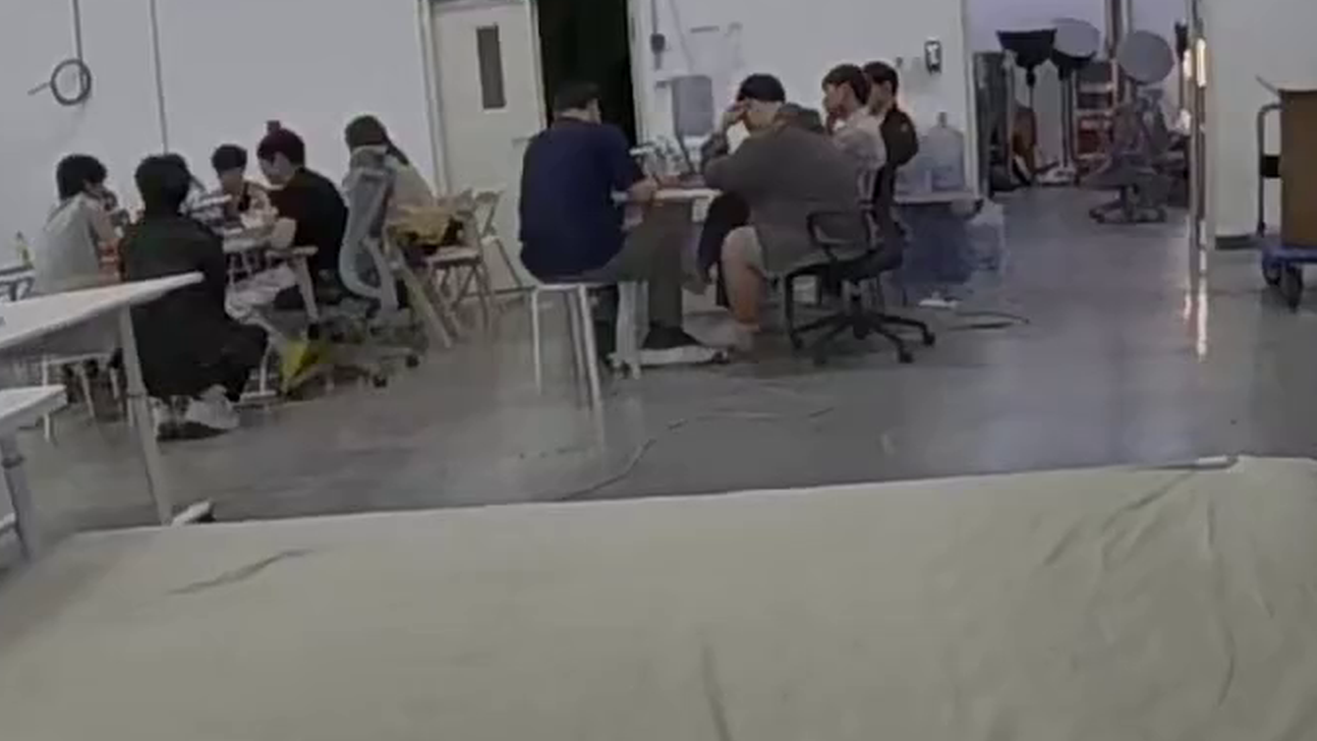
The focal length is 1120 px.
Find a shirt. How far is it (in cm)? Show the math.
Location: (578, 170)
Endpoints: (574, 275), (582, 118)
Size in the image = sqrt((582 - 574)^2 + (275 - 118)^2) = 157 px
Actual size ≈ 60.6 cm
Depth = focal length * actual size / size in the image = 1120 * 60.6 / 157 = 432.3 cm
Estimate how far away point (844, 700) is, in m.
0.995
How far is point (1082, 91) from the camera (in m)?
7.250
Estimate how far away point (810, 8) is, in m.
6.725
